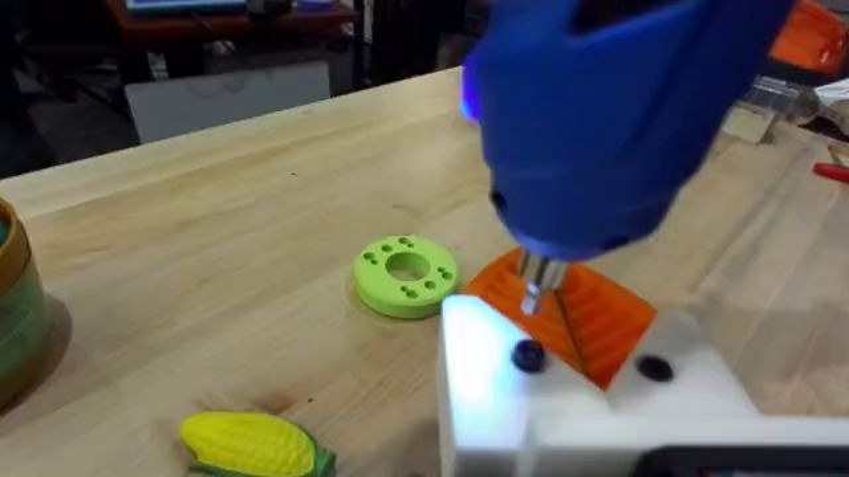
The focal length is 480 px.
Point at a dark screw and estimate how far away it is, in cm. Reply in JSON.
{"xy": [527, 357], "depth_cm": 11.2}
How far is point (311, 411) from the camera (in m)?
0.316
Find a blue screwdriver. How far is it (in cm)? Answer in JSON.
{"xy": [610, 119], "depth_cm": 7.0}
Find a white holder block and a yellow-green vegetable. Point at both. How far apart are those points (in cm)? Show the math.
White holder block: at (479, 396), depth ≈ 10.5 cm
Yellow-green vegetable: at (252, 444), depth ≈ 26.6 cm
Difference in the image plane ≈ 13.1 cm
Depth difference = 26.6 - 10.5 = 16.1 cm
Straight-line distance = √(difference in the image plane² + depth difference²) = √(13.1² + 16.1²) = 20.8 cm
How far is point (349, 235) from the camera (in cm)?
46.9
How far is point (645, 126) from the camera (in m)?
0.070
